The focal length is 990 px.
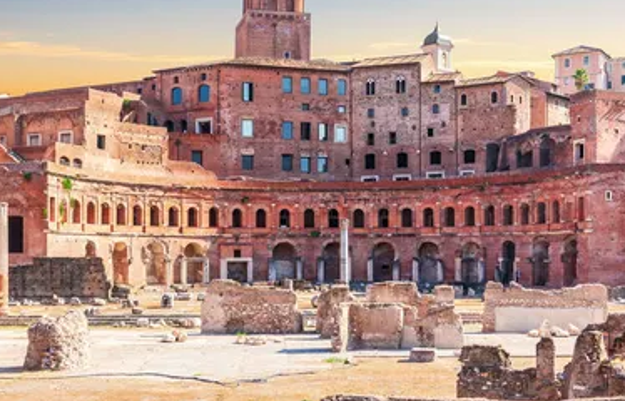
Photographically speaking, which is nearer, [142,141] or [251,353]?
[251,353]

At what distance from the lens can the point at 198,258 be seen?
72.0m

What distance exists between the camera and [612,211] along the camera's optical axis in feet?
194

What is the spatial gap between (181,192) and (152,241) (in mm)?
4309

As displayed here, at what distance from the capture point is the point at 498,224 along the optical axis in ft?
224

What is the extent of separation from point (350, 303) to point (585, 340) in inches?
704

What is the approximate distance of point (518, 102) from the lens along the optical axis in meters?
76.3

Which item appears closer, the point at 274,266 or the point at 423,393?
the point at 423,393

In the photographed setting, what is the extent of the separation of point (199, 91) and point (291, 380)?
185ft

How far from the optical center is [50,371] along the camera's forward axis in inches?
1032

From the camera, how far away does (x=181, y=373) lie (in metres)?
25.9

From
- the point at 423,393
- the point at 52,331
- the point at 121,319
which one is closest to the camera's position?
the point at 423,393

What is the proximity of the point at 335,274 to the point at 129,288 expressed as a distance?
22137 mm

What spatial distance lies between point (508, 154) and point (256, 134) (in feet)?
65.3

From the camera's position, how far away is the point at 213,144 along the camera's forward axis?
7763 centimetres

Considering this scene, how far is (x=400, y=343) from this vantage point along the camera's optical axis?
104 ft

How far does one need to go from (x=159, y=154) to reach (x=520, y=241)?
26.9 m

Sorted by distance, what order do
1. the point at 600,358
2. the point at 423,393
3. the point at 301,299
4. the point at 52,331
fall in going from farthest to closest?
the point at 301,299, the point at 52,331, the point at 423,393, the point at 600,358

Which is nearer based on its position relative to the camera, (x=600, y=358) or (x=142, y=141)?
(x=600, y=358)

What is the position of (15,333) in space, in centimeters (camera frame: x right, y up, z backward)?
(-1130, -506, -3789)

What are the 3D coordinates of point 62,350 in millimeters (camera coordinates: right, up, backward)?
(-6677, -3996, -26567)

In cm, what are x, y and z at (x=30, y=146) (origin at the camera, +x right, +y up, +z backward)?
(-1886, 364, -6637)

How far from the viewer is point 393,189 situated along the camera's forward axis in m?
73.5
